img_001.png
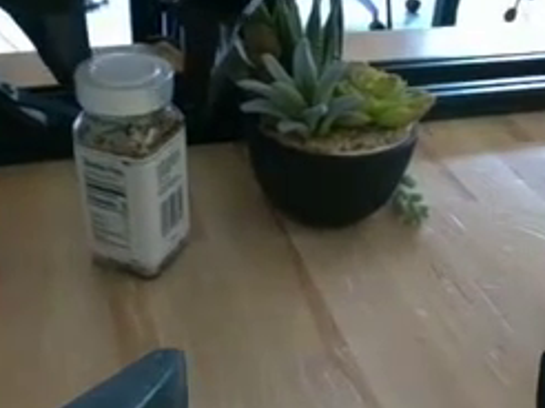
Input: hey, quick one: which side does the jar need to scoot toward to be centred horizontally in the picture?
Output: Right
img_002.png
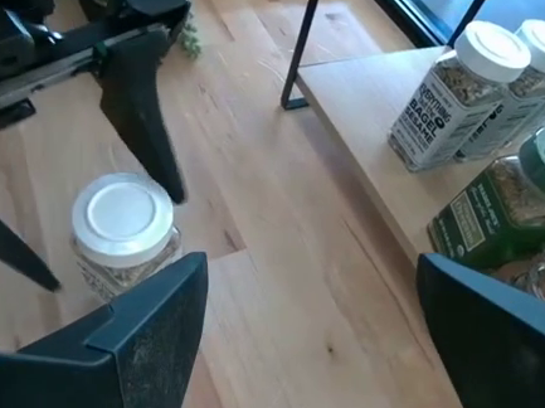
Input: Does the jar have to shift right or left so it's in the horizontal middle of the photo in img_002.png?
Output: Left
